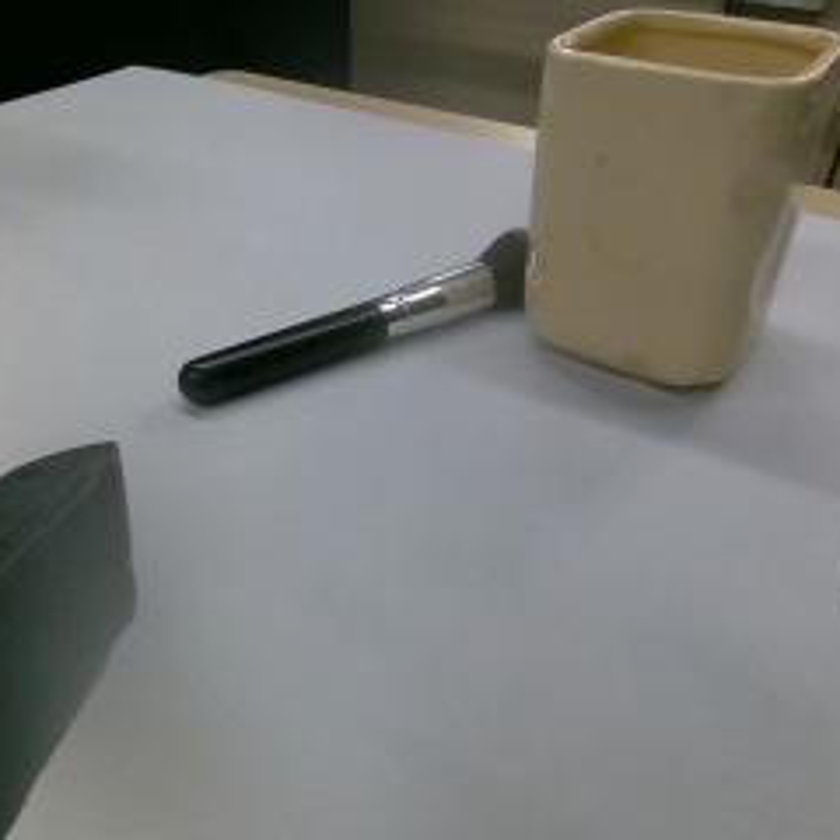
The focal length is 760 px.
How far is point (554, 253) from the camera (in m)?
0.267
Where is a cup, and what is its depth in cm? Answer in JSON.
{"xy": [687, 106], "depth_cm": 21.5}
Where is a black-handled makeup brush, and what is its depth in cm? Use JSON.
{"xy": [474, 288], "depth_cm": 30.7}
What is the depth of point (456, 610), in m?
0.201
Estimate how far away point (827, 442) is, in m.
0.252
